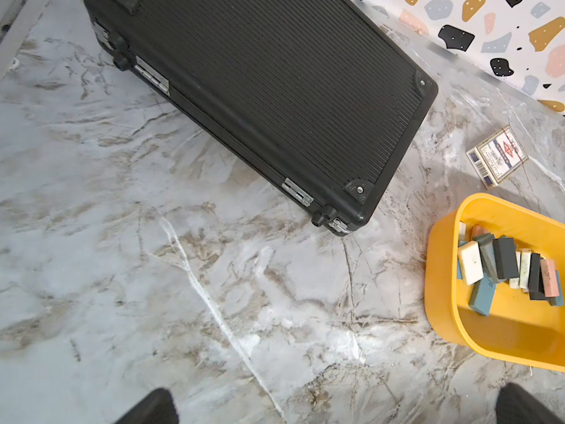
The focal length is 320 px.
Of pixel column 386, row 178 and pixel column 512, row 162, which is a longer way from the camera?
Answer:
Pixel column 512, row 162
hey which is further back, pixel column 86, row 350 or pixel column 461, row 359
Answer:
Pixel column 461, row 359
What depth does the camera see pixel column 2, row 83 at? Roughly is fine.
Answer:
Around 32 cm
Please compute the straight-line distance between pixel column 512, row 162 and pixel column 86, row 350. Roughly is fine.
Answer:
Around 52 cm
